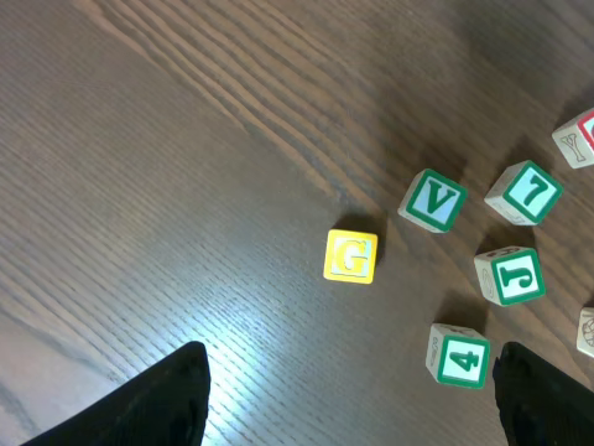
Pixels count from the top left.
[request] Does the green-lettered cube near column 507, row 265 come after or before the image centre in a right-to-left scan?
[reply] before
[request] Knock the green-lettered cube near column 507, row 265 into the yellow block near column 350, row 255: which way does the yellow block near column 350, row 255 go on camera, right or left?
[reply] left
